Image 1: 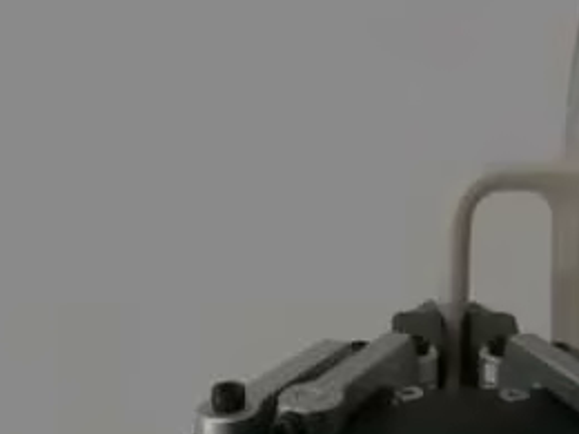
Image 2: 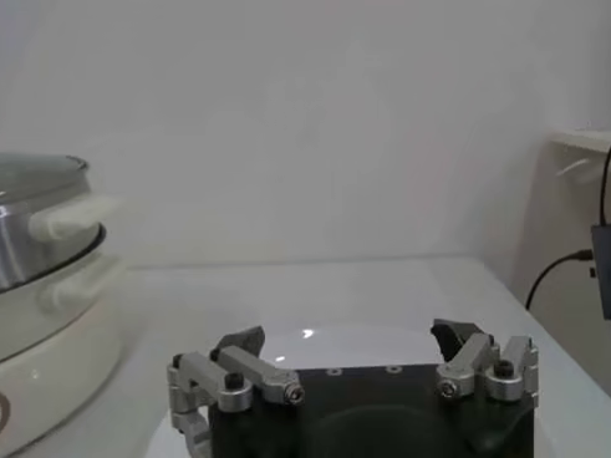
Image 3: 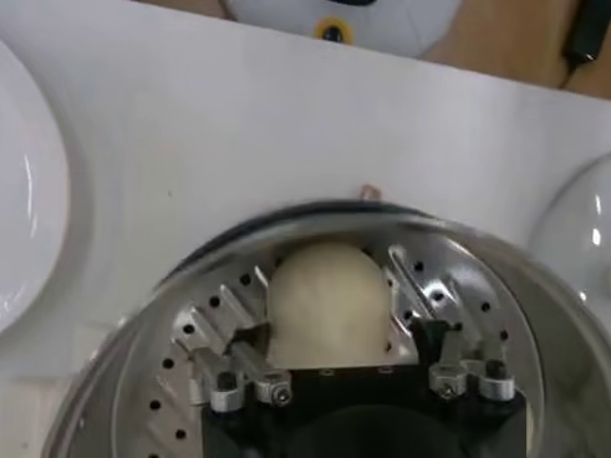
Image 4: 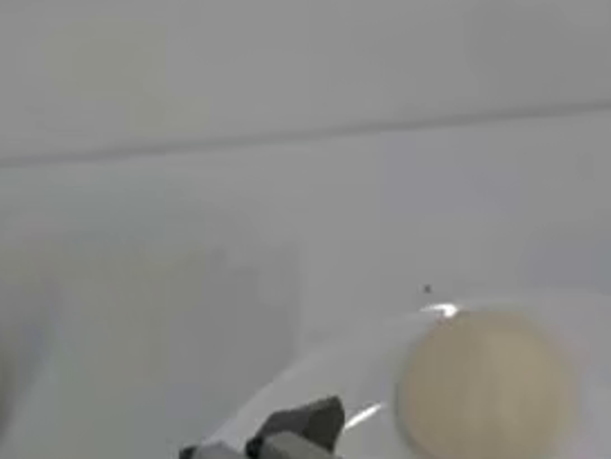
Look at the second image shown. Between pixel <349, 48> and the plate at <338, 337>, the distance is 44.5 centimeters.
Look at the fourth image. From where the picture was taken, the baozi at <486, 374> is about 36.7 centimeters away.
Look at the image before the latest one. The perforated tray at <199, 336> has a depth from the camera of 25.6 centimeters.
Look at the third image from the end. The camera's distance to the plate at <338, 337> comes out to 48.5 centimeters.
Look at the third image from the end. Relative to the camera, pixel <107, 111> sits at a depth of 68.4 centimeters.
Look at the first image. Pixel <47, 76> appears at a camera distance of 55.9 centimeters.
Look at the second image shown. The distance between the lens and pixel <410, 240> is 74.3 centimeters.
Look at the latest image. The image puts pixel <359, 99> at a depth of 63.3 centimeters.
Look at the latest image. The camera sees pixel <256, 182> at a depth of 59.3 centimeters.
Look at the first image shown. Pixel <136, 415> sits 56.9 centimeters from the camera.
